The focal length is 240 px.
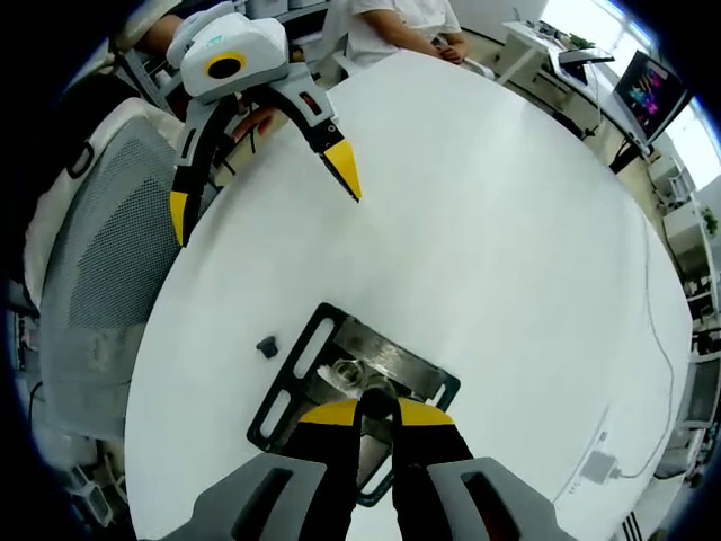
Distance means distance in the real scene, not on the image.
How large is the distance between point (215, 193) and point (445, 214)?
10.30 inches

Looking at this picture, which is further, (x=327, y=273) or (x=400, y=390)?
(x=327, y=273)

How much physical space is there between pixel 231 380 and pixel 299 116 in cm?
22.8

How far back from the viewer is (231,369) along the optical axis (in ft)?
0.593

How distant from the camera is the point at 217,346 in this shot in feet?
0.606

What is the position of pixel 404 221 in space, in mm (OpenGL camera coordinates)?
(30, 59, -214)

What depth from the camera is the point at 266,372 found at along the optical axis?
182 millimetres

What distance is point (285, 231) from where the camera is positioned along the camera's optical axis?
0.209m

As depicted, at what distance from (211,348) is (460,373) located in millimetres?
228

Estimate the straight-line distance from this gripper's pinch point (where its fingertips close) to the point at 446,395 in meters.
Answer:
0.080

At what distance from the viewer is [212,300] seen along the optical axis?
0.194 m

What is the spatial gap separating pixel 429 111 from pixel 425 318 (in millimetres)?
272

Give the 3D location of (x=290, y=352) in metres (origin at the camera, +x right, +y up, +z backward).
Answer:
(-0.067, -0.054, -0.182)

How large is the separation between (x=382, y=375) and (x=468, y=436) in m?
0.116

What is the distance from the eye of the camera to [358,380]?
0.140 meters

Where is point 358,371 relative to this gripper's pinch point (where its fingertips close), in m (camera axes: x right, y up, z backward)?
(-0.012, 0.008, -0.017)

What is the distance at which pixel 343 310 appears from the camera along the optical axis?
19.5 centimetres

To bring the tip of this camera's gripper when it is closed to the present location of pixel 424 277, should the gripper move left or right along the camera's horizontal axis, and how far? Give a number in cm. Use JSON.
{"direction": "right", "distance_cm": 4.1}

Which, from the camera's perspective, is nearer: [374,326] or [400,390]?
[400,390]

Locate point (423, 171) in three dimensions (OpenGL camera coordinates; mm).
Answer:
(54, 120, -227)

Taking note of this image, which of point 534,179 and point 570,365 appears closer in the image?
point 570,365

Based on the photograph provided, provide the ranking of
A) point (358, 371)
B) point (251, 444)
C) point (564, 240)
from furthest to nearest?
point (564, 240) → point (251, 444) → point (358, 371)

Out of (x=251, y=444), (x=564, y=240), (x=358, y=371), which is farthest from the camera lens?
(x=564, y=240)

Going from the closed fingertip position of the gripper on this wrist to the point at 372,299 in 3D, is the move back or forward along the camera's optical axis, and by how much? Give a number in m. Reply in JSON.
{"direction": "forward", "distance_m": 0.072}

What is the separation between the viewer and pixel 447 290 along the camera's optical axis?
0.658ft

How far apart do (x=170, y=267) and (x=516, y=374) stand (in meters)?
0.407

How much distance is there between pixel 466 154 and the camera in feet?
0.774
